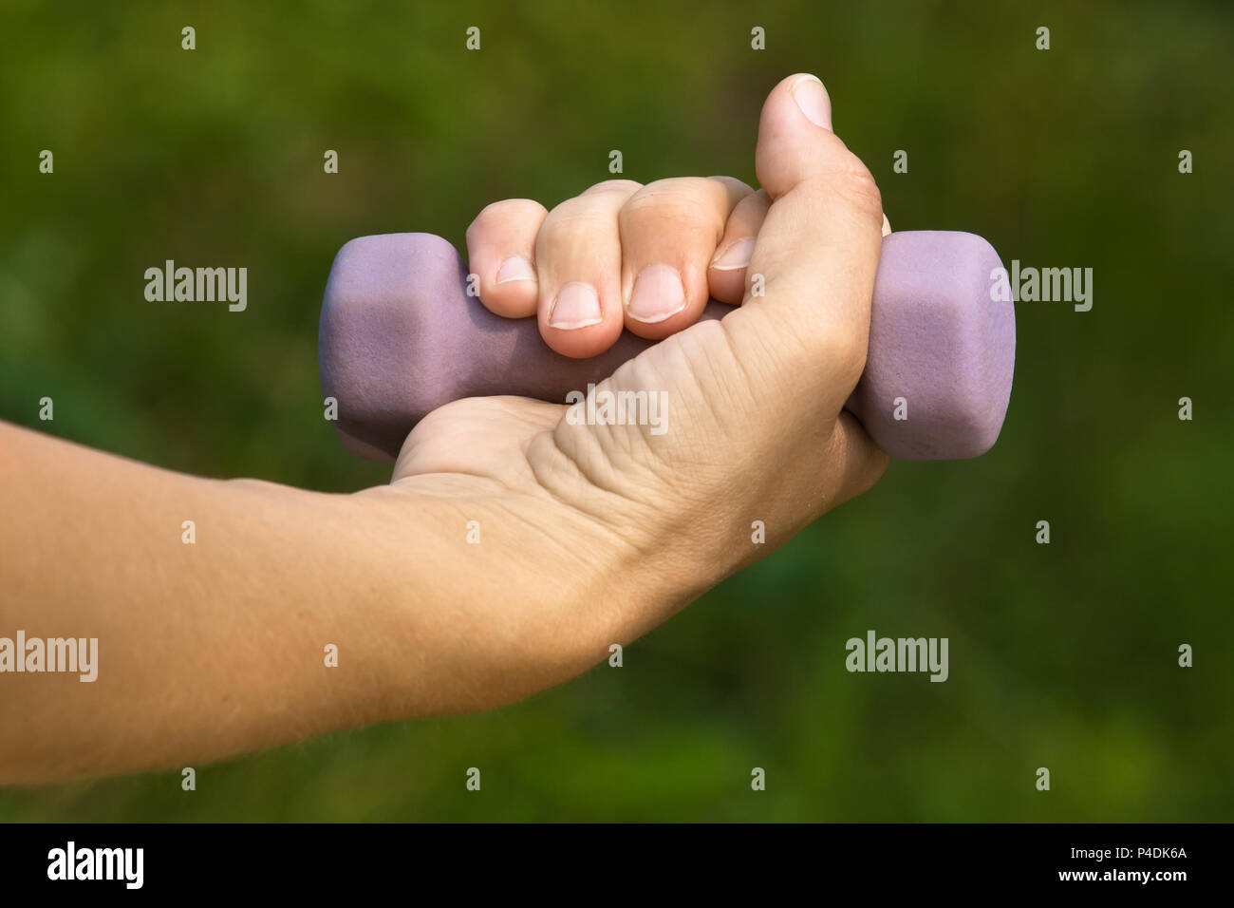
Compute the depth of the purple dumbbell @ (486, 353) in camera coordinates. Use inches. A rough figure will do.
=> 21
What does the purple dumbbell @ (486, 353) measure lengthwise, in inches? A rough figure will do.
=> 7
